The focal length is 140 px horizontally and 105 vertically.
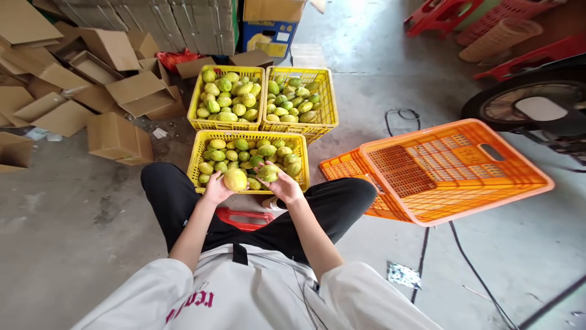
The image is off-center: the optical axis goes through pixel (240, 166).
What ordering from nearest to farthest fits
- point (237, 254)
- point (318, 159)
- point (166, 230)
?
point (237, 254), point (166, 230), point (318, 159)

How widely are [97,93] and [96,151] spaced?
612mm

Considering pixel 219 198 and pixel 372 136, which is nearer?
pixel 219 198

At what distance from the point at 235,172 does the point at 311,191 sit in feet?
0.935

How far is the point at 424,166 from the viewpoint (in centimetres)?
87.4

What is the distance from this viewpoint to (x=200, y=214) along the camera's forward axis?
351mm

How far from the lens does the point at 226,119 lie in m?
0.657

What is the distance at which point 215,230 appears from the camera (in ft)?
1.311

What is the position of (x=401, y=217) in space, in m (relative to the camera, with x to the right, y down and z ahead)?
(0.595, 0.252, 0.525)

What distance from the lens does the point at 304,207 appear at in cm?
35.6

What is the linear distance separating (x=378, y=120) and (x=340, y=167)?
2.288 ft

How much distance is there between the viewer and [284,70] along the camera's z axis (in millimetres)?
773

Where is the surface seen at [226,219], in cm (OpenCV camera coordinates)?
(-5.4, 29.2, 58.2)

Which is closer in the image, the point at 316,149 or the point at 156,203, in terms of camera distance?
the point at 156,203

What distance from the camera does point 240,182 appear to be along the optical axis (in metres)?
0.371

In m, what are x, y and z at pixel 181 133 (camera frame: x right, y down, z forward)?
(-0.386, -0.278, 0.939)

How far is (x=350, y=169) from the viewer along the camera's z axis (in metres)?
0.657

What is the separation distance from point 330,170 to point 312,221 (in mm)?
556

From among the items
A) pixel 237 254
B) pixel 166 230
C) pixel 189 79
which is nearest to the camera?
pixel 237 254

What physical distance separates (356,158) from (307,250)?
0.517 metres

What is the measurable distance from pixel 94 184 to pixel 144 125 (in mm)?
575

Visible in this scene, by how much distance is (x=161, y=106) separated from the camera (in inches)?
33.43
